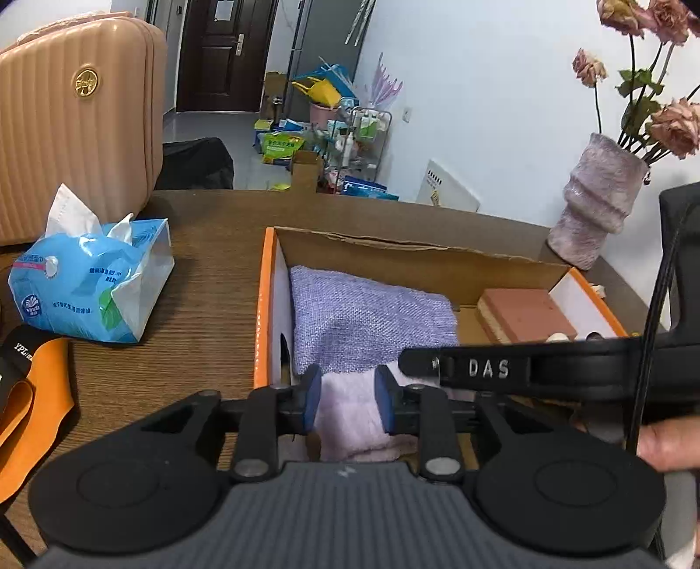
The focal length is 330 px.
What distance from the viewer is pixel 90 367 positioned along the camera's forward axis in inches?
7.07

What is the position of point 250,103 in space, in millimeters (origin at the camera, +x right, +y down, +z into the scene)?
(-1319, -2525, 3695)

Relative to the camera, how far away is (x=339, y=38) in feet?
6.82

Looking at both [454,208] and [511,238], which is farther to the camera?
[454,208]

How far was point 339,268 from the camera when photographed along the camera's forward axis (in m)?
0.26

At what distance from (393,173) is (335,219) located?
1.46 metres

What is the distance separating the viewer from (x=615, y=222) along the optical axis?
408 mm

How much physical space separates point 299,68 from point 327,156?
3.217 ft

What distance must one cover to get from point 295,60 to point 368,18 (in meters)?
0.71

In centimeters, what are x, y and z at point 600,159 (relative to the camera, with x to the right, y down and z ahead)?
(41.4, -21.9, 38.5)

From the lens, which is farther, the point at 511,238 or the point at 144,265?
the point at 511,238

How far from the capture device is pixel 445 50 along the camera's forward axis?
45.89 inches

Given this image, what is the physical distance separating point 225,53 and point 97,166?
171.22 inches

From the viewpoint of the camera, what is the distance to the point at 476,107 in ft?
3.41

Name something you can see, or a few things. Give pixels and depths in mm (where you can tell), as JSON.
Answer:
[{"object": "vase", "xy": [595, 206], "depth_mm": 416}, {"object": "pale pink towel", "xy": [355, 416]}, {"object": "purple cloth", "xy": [368, 320], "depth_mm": 228}, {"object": "box", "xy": [263, 307], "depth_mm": 170}, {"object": "full tissue pack", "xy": [88, 280], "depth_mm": 178}]

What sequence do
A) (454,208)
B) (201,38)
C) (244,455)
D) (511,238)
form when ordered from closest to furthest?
(244,455), (511,238), (454,208), (201,38)

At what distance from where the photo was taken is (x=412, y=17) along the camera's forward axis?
1.39 m

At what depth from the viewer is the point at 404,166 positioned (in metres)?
1.60
